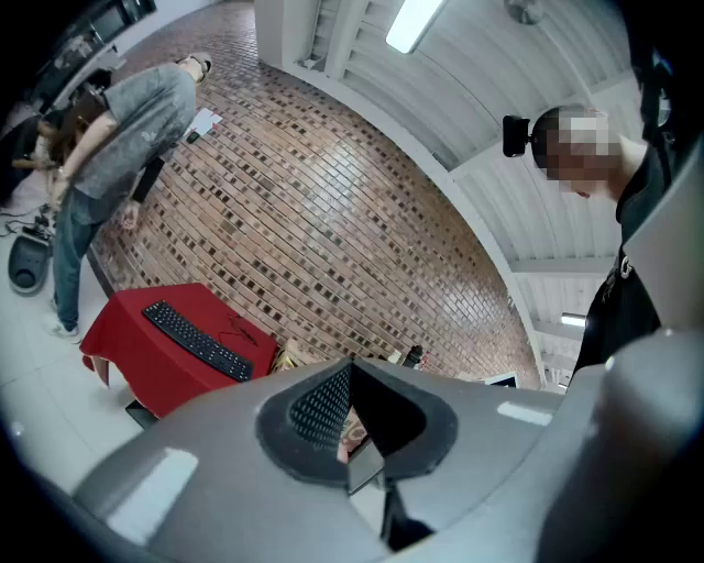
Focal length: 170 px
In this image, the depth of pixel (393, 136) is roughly 118.3 centimeters.
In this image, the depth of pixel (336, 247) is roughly 106.8 centimeters.
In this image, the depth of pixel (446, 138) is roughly 121.6 centimeters.
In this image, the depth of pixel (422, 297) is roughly 127.1 centimeters.
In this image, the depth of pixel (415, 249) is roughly 124.2 centimeters.
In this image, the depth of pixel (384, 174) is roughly 115.9 centimeters.
